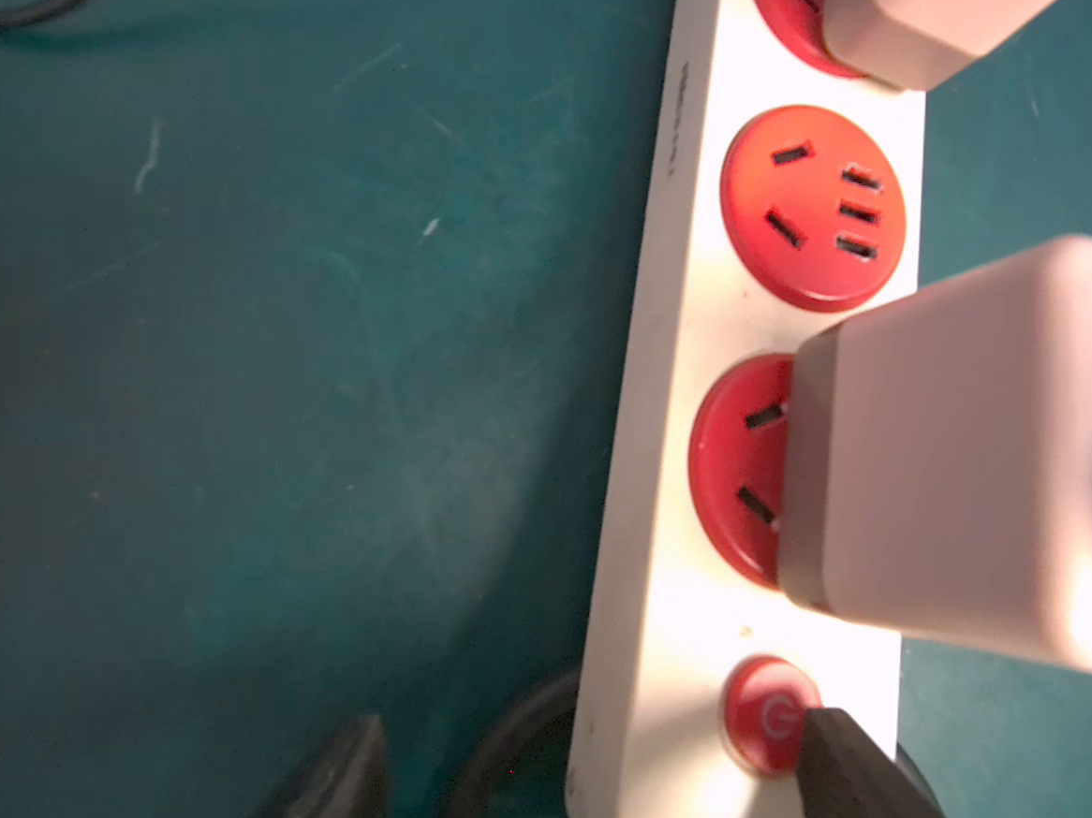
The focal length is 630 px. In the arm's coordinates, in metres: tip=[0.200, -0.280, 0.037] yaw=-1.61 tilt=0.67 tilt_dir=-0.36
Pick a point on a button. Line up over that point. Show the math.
Button: pixel (764, 714)
Going straight down, the gripper lands at: (594, 711)
Gap right in the image ≈ 0.022 m
Gap up in the image ≈ 0.001 m
Image right, in the arm's axes = (cos(yaw), sin(yaw)) = (cos(-1.61), sin(-1.61)) = (-0.039, -0.999)
Image up, in the arm's axes = (-sin(yaw), cos(yaw)) = (0.999, -0.039)
Move = gap right × image right + gap up × image up = 0.022 × (-0.039, -0.999) + 0.001 × (0.999, -0.039) = (0.000, -0.022) m
New position = tip + move = (0.200, -0.280) + (0.000, -0.022) = (0.200, -0.302) m
Distance to move = √(0.000² + (-0.022)²) = 0.022 m
Already lined up (within 0.02 m)? 0.022 ≥ 0.02, so no
